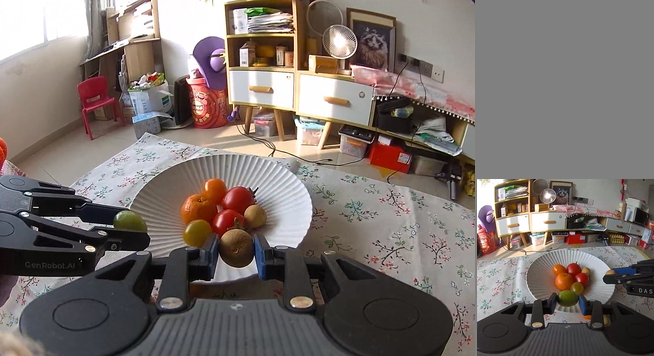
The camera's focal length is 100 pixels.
Measured from the camera, the closer of the point at (613,309) and the point at (550,273) is the point at (613,309).
The camera is separated from the plate at (600,274) by 0.257 metres.
The point at (537,203) has a depth from the camera of 0.972 metres.
The actual distance between the point at (613,309) and the plate at (600,274) is close to 0.187 metres.
In camera coordinates, the point at (589,201) has a depth of 1.188 metres.
